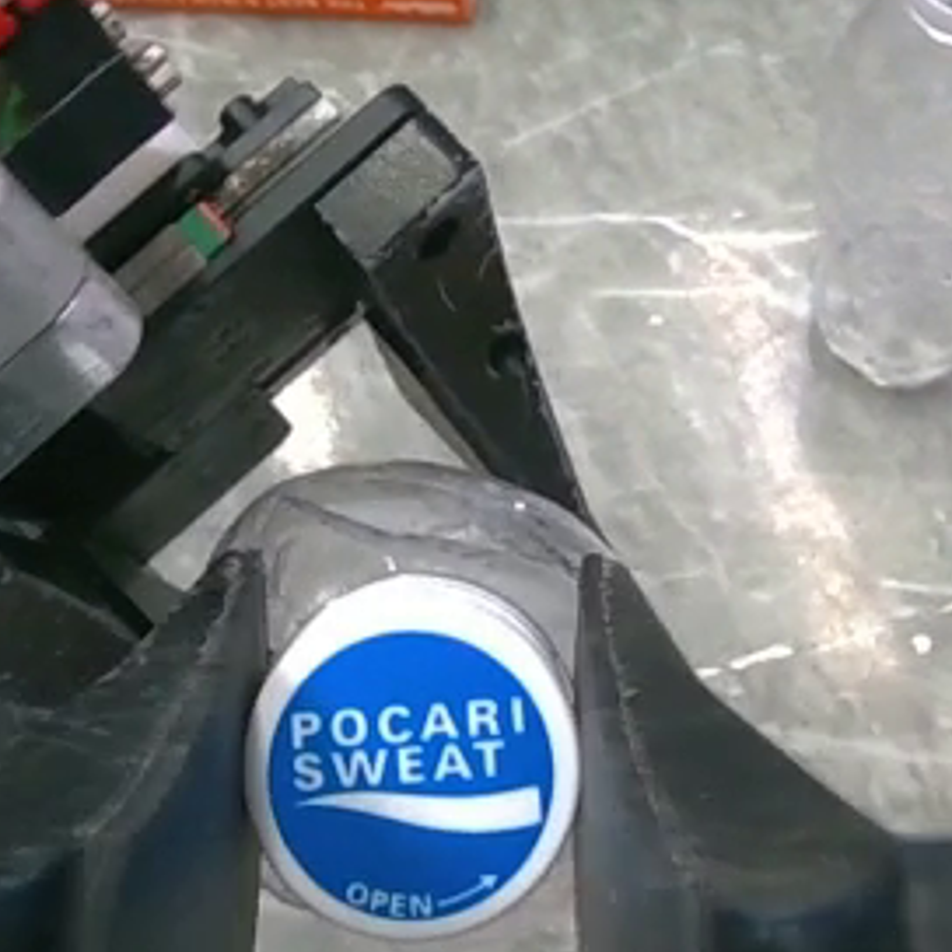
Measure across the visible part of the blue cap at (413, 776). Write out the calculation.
True span ≈ 3.0 cm
Endpoints: (413, 575), (413, 936)
Span in the image = 936 − 575 = 361 px
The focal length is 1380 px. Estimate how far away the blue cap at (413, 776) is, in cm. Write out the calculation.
Distance from the camera = focal length × true span ÷ span in the image = 1380 × 3.0 ÷ 361 = 11.5 cm
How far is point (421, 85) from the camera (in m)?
0.543
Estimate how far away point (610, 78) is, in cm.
52.8
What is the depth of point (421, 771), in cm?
11.6
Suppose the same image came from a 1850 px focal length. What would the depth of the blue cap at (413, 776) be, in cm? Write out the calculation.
Distance from the camera = focal length × true span ÷ span in the image = 1850 × 3.0 ÷ 361 = 15.4 cm
